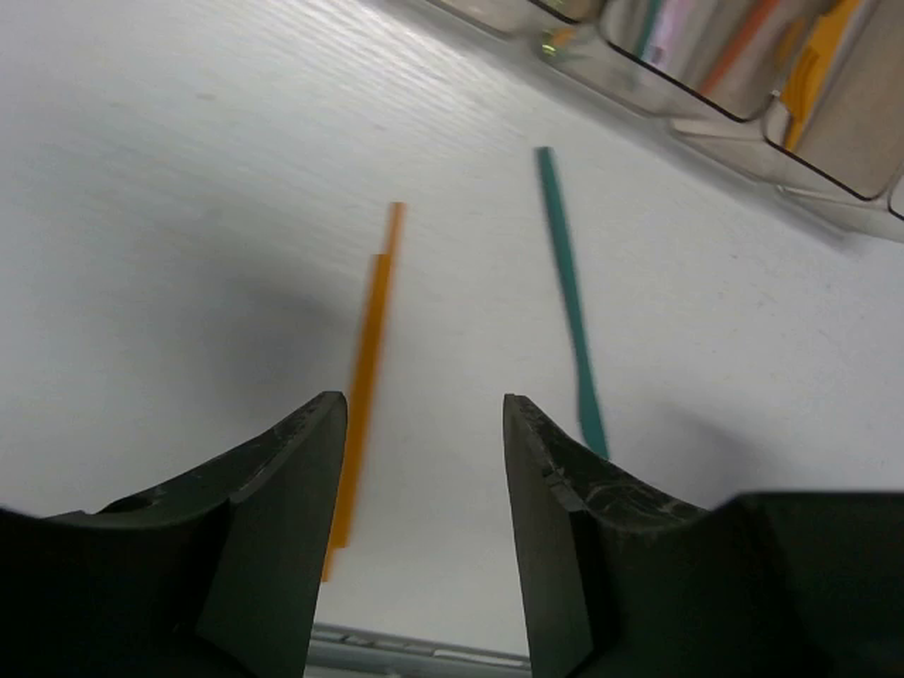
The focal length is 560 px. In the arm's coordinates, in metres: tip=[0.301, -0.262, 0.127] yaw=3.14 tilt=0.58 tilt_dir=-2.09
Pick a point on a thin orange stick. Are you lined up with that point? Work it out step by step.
Thin orange stick: at (375, 314)
Going straight down, the gripper lands at: (354, 290)
Offset right in the picture ~ 0.009 m
Offset up in the picture ~ -0.013 m
Picture right, in the arm's axes = (cos(yaw), sin(yaw)) = (cos(3.14), sin(3.14)) = (-1.000, 0.002)
Picture up, in the arm's axes = (-sin(yaw), cos(yaw)) = (-0.002, -1.000)
Move = offset right * picture right + offset up * picture up = 0.009 * (-1.000, 0.002) + (-0.013) * (-0.002, -1.000) = (-0.009, 0.013) m
Target = tip + move = (0.301, -0.262) + (-0.009, 0.013) = (0.292, -0.249) m
Length of the move = sqrt((-0.009)**2 + 0.013**2) = 0.016 m
Lined up (within 0.02 m)? 0.016 < 0.02, so yes
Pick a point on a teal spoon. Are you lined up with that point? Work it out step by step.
Teal spoon: at (588, 408)
Going straight down, the gripper lands at: (354, 290)
Offset right in the picture ~ 0.126 m
Offset up in the picture ~ -0.080 m
Picture right, in the arm's axes = (cos(yaw), sin(yaw)) = (cos(3.14), sin(3.14)) = (-1.000, 0.002)
Picture up, in the arm's axes = (-sin(yaw), cos(yaw)) = (-0.002, -1.000)
Move = offset right * picture right + offset up * picture up = 0.126 * (-1.000, 0.002) + (-0.080) * (-0.002, -1.000) = (-0.126, 0.080) m
Target = tip + move = (0.301, -0.262) + (-0.126, 0.080) = (0.175, -0.182) m
Length of the move = sqrt((-0.126)**2 + 0.080**2) = 0.149 m
Lined up (within 0.02 m)? 0.149 >= 0.02, so no
